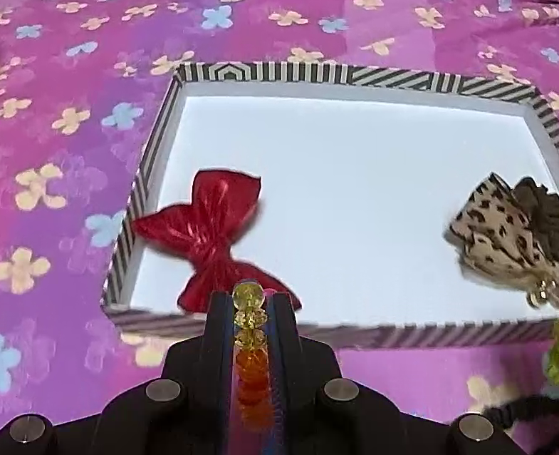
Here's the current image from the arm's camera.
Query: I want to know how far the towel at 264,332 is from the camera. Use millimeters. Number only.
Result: No towel in view
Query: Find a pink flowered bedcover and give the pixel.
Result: 39,364
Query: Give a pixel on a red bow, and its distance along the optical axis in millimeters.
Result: 217,236, 262 millimetres
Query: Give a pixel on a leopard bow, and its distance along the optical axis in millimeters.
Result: 513,239, 252 millimetres
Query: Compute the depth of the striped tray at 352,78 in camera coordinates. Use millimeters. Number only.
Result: 352
